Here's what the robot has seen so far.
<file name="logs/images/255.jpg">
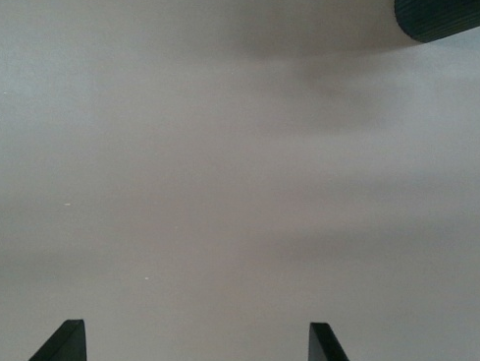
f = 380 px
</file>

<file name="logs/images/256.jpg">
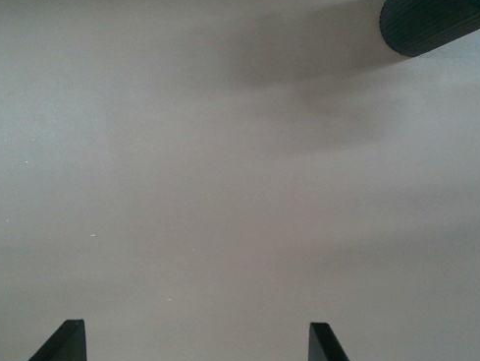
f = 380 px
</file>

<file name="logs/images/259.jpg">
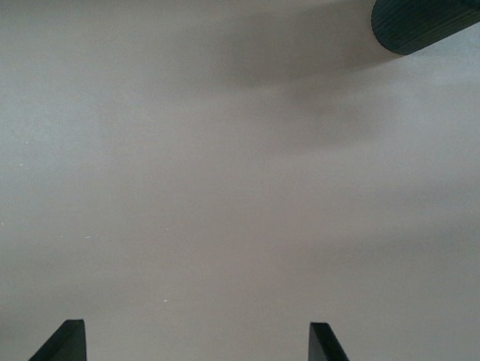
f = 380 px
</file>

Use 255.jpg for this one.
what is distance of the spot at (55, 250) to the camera Somewhere near 0.524 m.
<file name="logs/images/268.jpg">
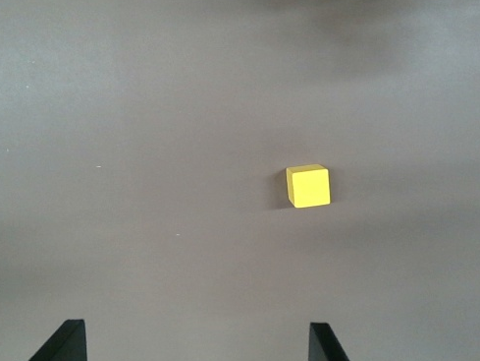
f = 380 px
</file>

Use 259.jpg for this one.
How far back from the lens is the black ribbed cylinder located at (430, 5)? 0.409 m from the camera.
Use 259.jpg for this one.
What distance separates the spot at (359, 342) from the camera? Approximately 0.592 m.
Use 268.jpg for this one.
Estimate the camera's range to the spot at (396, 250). 0.595 m or so.
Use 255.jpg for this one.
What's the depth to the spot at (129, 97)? Around 0.499 m.
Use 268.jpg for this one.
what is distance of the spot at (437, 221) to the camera The spot at (437, 221) sits about 0.590 m away.
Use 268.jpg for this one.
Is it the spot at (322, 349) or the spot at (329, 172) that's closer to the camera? The spot at (322, 349) is nearer.
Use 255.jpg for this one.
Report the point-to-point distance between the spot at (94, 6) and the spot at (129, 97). Around 0.119 m, point to point.
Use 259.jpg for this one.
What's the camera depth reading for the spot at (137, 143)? Estimated at 0.549 m.
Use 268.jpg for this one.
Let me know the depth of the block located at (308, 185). It's roughly 0.515 m from the lens.
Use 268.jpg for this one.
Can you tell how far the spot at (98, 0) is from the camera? Maybe 0.501 m.
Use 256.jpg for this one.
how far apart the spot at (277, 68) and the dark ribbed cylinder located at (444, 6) Around 0.215 m, point to point.
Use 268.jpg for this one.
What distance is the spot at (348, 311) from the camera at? About 0.610 m from the camera.
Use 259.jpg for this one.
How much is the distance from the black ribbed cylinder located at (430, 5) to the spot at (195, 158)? I get 0.337 m.
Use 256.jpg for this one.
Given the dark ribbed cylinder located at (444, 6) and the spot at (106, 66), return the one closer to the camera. The dark ribbed cylinder located at (444, 6) is nearer the lens.
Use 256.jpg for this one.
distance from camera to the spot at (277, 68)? Estimated at 0.545 m.
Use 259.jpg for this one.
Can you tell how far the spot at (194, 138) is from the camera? Approximately 0.551 m.
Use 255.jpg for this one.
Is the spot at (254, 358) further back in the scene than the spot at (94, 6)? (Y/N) Y
